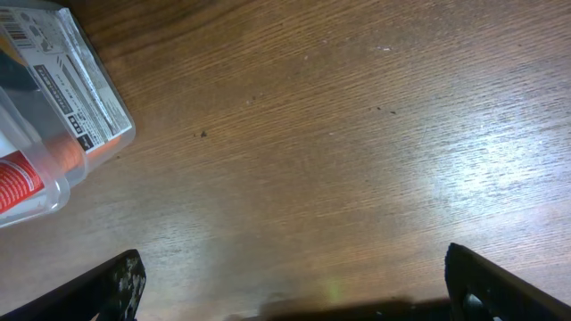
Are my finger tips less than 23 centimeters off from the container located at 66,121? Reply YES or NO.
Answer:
YES.
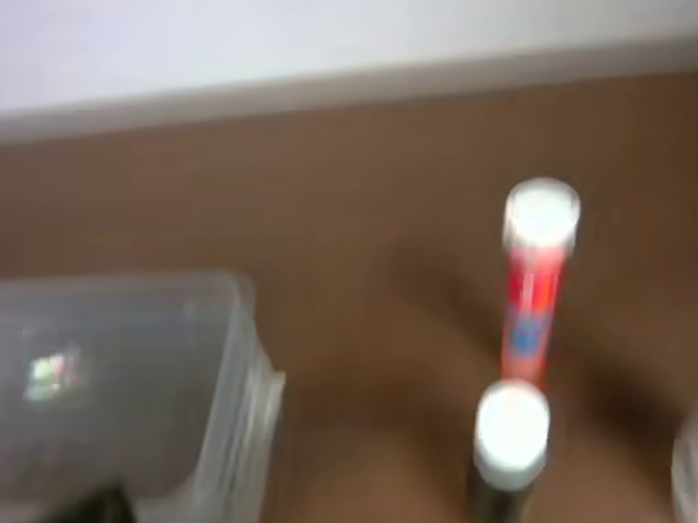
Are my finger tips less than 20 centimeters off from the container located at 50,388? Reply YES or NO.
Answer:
NO.
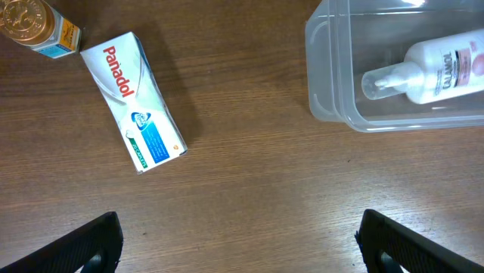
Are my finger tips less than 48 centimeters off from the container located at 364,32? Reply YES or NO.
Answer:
YES.
